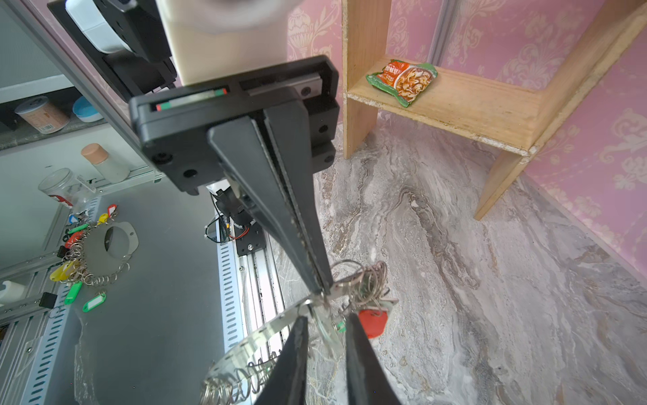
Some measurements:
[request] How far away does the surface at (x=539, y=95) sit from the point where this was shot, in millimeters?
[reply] Approximately 479 mm.
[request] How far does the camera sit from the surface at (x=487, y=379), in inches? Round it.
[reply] Its depth is about 16 in.
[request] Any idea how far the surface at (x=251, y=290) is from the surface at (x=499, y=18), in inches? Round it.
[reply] ~36 in
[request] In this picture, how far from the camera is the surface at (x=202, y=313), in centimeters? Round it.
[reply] Depth: 49 cm.
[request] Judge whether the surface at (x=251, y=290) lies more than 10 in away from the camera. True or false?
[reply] True
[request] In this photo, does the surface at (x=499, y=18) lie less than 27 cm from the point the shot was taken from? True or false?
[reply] False
